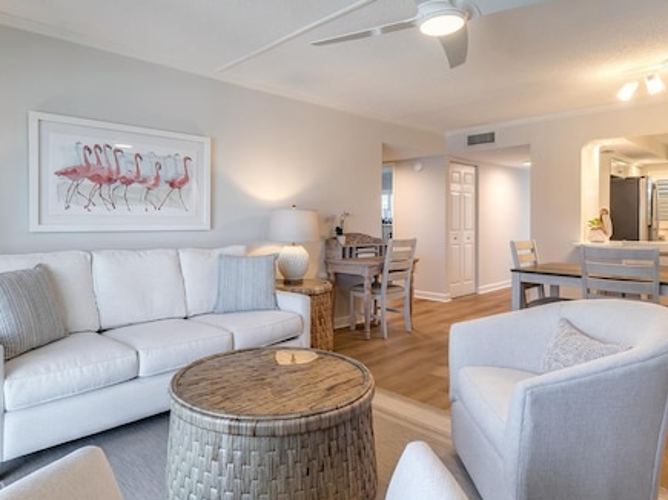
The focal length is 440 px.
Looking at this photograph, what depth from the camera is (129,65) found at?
10.3 ft

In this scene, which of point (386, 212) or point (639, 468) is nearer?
point (639, 468)

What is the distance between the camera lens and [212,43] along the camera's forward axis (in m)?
3.03

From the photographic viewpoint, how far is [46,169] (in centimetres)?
280

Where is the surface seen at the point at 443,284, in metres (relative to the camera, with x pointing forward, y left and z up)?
(6.45, -1.56, -0.48)

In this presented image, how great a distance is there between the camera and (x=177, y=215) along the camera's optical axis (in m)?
3.46

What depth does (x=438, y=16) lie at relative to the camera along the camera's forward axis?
197 centimetres

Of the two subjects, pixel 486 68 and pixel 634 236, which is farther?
pixel 634 236

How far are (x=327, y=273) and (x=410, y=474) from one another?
376 centimetres

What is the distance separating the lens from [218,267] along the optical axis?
3.32 m

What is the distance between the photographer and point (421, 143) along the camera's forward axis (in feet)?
19.1

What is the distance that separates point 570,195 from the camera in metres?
5.03

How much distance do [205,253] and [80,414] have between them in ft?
4.67

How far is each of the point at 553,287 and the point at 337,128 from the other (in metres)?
2.65

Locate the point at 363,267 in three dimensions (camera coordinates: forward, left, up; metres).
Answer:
(4.36, -0.28, -0.16)

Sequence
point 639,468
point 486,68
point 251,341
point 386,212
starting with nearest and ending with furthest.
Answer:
point 639,468 → point 251,341 → point 486,68 → point 386,212

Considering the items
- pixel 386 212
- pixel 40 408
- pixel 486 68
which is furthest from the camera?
pixel 386 212

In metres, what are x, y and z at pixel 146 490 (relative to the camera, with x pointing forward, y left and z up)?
(1.95, 0.81, -1.03)

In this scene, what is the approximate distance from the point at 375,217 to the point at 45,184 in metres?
3.40

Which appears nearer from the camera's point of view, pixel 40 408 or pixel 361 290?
pixel 40 408

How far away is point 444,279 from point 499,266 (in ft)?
5.89

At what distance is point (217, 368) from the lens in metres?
2.04

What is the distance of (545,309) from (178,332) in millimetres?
2037
